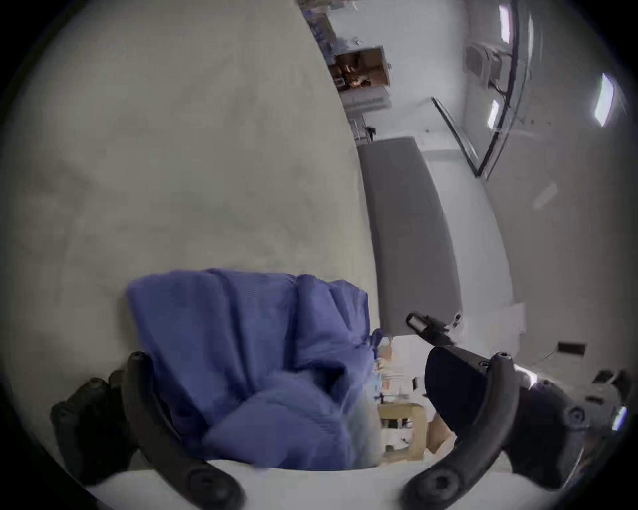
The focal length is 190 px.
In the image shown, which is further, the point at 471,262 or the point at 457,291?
the point at 471,262

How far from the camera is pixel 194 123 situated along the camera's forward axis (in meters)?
0.099

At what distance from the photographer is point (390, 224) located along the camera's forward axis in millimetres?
1102

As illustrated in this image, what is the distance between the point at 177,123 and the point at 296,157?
208 millimetres

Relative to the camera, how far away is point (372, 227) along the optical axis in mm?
1140

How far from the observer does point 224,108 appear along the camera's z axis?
0.128 metres

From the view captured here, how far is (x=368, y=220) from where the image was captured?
3.758 feet

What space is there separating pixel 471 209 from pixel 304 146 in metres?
8.033

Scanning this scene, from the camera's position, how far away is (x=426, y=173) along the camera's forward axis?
1.103 m

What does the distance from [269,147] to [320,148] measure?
0.252 meters

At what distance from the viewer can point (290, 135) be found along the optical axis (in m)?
0.262

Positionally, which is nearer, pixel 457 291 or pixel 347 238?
pixel 347 238

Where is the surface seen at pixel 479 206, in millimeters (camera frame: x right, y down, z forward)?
(6259, -1926, 5468)

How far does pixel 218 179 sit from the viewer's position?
12.6cm

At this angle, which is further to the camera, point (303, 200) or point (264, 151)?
point (303, 200)

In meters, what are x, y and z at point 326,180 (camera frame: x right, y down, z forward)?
(0.016, -0.173, 0.416)

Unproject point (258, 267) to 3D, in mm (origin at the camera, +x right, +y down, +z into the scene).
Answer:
(-55, 11, 167)

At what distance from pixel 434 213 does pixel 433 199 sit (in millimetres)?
107

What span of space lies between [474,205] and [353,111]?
5.705m

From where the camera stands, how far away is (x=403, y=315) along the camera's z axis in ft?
3.034

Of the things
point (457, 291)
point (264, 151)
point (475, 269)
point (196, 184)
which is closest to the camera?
point (196, 184)

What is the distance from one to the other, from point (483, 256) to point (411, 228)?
6.750 m

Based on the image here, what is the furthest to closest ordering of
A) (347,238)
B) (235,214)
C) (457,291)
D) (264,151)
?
(457,291), (347,238), (264,151), (235,214)
